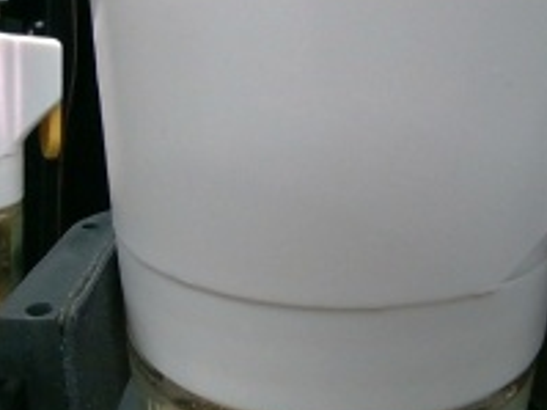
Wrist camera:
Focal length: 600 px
the surface at (72, 34) camera distance ... 1.329 m
distance between the brown-powder jar at (347, 235) and the surface at (391, 31) ... 0.019 m
range to the brown-powder jar at (347, 235) ... 0.056 m
measured depth of the surface at (309, 180) ... 0.054 m
depth at the surface at (34, 383) ... 0.067 m
the surface at (78, 163)/the surface at (391, 31) closer to camera ... the surface at (391, 31)
d(the surface at (284, 202), the surface at (34, 383)) ... 0.037 m
the surface at (284, 202) distance to camera ... 0.056 m
